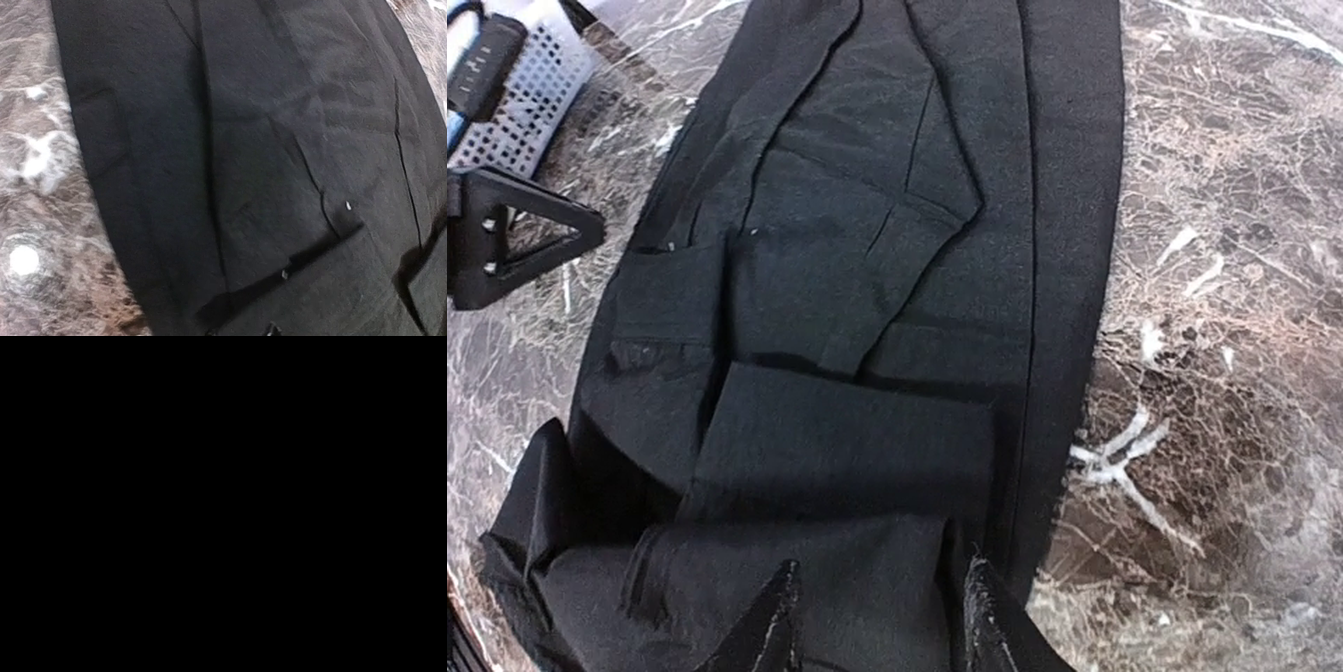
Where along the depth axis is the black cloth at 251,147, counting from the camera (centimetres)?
12.9

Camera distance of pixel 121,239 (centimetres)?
11.7

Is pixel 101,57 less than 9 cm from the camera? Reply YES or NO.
NO

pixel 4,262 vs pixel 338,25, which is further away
pixel 338,25

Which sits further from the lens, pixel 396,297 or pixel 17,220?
pixel 396,297

